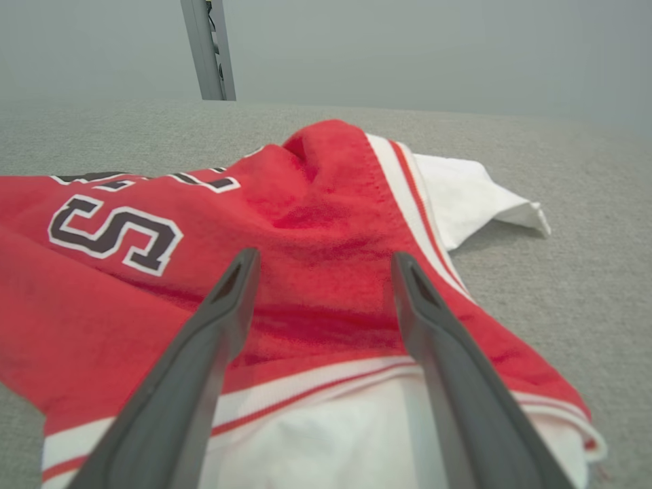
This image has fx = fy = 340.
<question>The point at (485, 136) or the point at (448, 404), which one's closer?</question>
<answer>The point at (448, 404)</answer>
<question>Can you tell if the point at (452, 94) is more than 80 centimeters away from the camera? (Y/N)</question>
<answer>N</answer>
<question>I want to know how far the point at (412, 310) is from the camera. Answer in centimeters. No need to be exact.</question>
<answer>8 centimeters</answer>
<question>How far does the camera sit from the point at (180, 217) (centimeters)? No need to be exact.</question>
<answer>13 centimeters</answer>
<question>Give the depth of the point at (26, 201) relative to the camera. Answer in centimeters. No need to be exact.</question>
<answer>16 centimeters</answer>
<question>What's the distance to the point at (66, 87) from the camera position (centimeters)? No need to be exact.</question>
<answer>59 centimeters</answer>
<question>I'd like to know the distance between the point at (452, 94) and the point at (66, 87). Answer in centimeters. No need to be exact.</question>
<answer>70 centimeters</answer>
